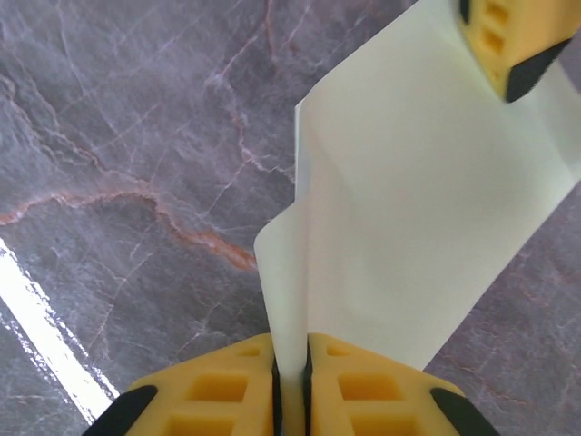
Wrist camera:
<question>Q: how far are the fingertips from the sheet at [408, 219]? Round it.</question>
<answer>~6 cm</answer>
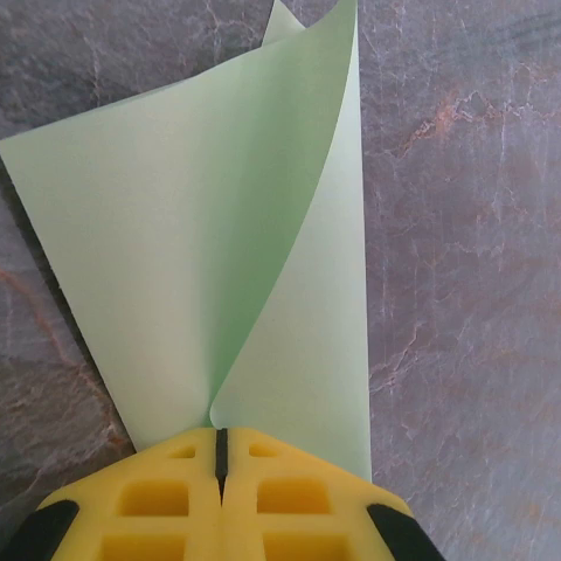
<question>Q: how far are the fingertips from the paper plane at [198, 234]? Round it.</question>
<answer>~4 cm</answer>
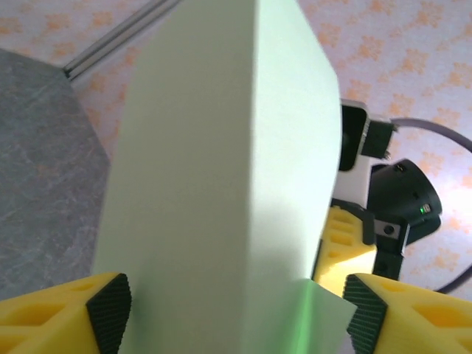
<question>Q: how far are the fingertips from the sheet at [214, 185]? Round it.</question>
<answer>~3 cm</answer>
